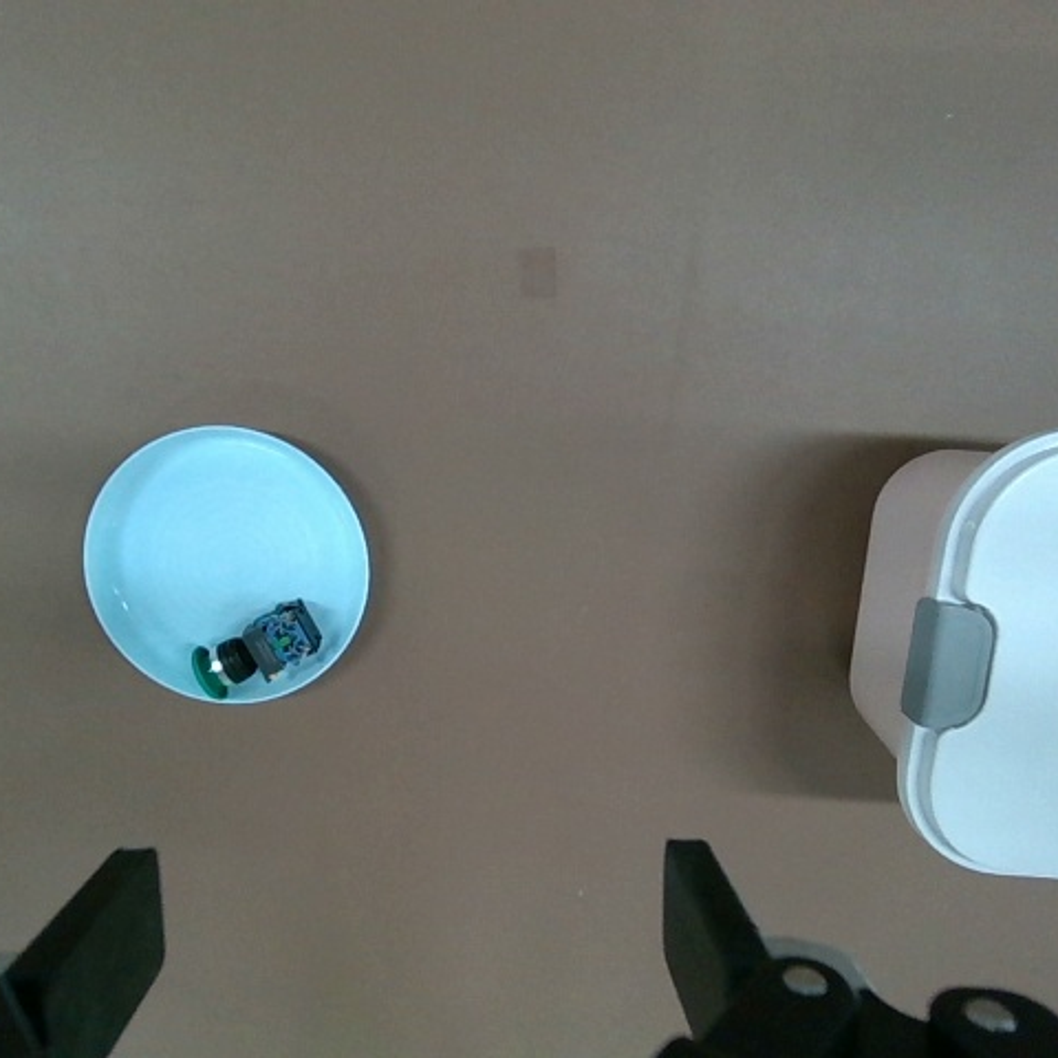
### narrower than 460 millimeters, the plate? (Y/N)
Y

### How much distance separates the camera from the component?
Close to 548 millimeters.

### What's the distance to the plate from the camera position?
The plate sits about 563 millimeters away.

